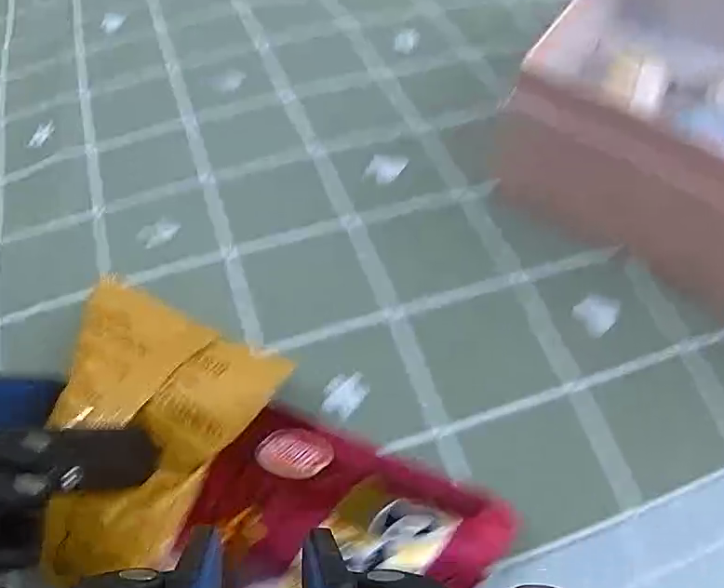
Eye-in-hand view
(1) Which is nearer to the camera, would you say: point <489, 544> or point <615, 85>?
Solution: point <489, 544>
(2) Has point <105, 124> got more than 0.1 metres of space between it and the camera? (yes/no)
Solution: Yes.
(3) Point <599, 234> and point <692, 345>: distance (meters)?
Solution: 0.054
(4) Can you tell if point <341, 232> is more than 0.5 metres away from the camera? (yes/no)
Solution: No.
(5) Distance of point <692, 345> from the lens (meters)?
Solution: 0.241
